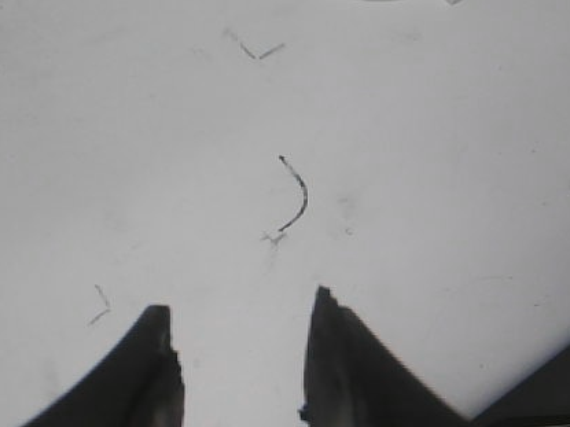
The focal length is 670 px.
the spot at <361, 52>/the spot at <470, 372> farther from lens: The spot at <361, 52>
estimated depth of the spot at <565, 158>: 349 mm
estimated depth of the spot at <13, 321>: 310 mm
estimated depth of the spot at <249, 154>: 348 mm
